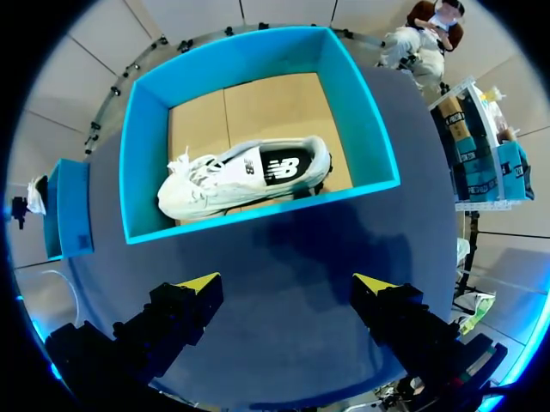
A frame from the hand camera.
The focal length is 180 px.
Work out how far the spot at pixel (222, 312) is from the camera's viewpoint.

31.7 centimetres.

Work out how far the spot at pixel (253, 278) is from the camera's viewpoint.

31.8 centimetres.

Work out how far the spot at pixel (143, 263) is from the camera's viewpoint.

31.4 centimetres.

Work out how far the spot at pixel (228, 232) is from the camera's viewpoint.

31.8 centimetres.

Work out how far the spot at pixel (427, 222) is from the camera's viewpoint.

32.7 centimetres.

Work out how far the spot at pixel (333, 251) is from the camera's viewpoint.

32.2 centimetres.

